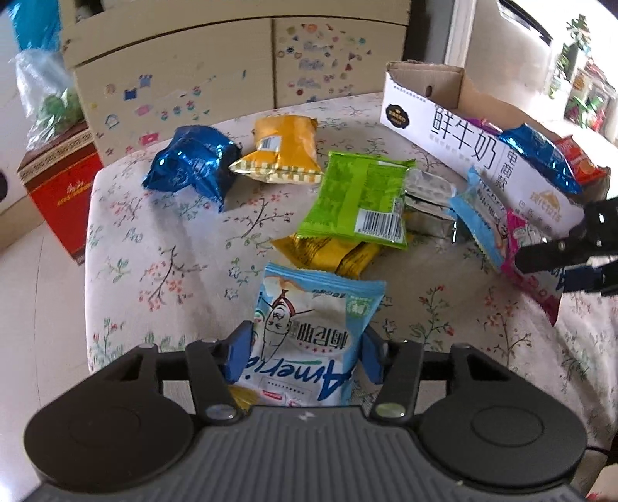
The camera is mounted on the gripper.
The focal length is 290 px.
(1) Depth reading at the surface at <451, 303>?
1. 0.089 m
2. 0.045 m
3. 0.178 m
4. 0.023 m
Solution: 3. 0.178 m
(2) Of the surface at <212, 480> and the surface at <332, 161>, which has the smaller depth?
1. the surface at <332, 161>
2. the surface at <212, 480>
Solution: 2. the surface at <212, 480>
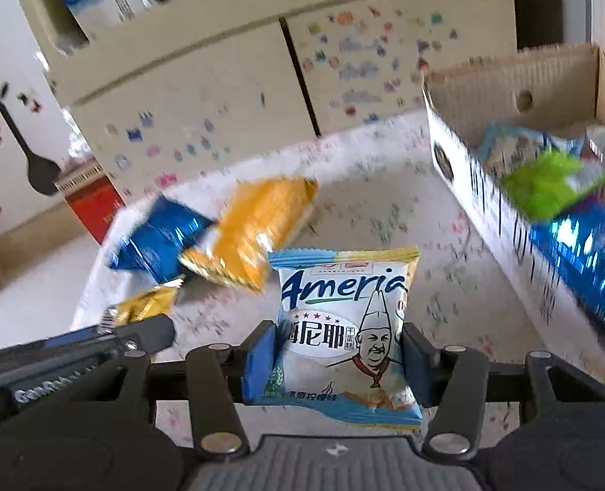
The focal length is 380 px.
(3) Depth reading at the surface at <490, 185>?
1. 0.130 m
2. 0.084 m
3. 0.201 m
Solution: 3. 0.201 m
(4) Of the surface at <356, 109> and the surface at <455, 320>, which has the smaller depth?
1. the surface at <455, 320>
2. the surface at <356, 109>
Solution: 1. the surface at <455, 320>
